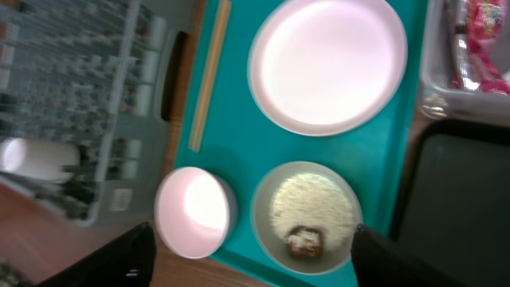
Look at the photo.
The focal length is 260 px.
| the red wrapper located at (482, 25) left or right of hand | Right. |
| viewer distance to the red wrapper located at (482, 25) | 25 centimetres. |
